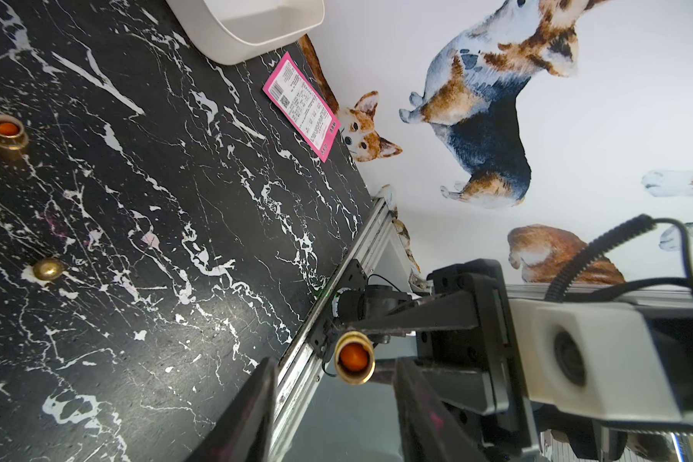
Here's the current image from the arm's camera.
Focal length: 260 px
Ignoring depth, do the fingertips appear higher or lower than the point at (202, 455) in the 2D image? Higher
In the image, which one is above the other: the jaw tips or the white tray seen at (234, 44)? The white tray seen at (234, 44)
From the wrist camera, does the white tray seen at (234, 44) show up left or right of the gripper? Left
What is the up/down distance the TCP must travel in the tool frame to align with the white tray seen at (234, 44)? Up 13.2 cm
